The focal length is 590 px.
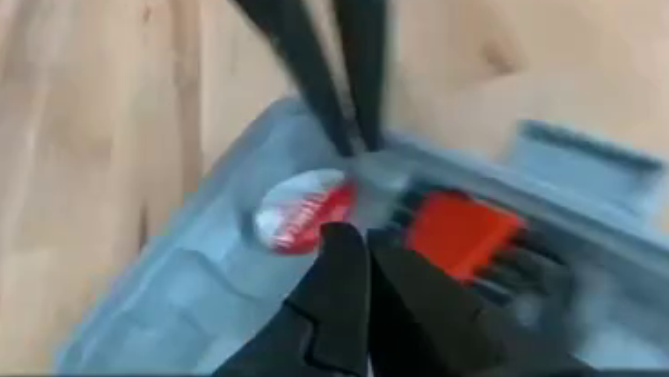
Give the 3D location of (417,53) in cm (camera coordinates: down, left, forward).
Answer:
(-5.5, -3.4, 23.7)

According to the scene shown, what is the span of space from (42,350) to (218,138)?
10.2 cm

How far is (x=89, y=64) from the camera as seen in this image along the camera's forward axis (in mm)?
299

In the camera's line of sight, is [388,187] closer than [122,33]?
Yes

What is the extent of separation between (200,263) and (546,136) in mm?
117

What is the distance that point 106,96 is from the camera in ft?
0.92

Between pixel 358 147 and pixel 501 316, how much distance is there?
90mm

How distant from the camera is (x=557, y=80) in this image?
0.692ft

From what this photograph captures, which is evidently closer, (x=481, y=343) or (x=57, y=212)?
(x=481, y=343)

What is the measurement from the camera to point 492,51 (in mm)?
227

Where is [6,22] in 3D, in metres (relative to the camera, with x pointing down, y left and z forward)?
(-0.103, 0.203, 0.350)

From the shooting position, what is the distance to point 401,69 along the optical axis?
23.6cm

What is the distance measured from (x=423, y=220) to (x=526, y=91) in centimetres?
7.2

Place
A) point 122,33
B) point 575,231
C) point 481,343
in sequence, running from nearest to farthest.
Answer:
point 481,343, point 575,231, point 122,33

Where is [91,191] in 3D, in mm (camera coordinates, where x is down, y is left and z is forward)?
(1, 103, 246)

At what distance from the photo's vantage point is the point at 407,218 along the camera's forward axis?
180 millimetres

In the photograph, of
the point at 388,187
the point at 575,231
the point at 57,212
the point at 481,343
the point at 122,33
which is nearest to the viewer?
the point at 481,343

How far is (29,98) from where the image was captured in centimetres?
29.8

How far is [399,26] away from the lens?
24.9 cm

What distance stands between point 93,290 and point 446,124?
0.14 meters

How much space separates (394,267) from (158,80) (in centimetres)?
21.8

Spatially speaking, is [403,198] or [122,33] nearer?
[403,198]

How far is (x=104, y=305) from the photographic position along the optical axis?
7.53 inches
